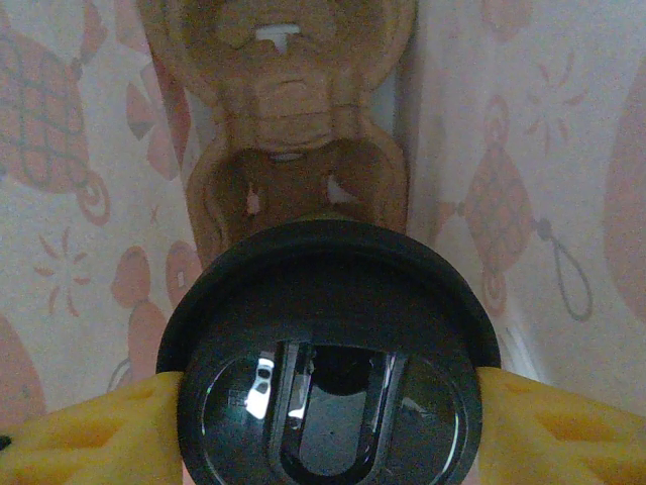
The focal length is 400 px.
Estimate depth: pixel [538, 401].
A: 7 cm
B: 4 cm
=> A
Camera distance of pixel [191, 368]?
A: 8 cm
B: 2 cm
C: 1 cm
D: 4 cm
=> A
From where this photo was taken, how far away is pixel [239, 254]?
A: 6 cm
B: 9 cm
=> B
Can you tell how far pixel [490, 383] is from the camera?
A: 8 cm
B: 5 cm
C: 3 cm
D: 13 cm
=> A
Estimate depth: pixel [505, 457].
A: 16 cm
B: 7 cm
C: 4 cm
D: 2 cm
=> B
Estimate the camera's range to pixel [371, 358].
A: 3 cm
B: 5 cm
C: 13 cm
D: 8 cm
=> D
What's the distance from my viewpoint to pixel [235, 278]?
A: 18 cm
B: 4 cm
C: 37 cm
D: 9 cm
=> D
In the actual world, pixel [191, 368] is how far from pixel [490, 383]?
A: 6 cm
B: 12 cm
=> A
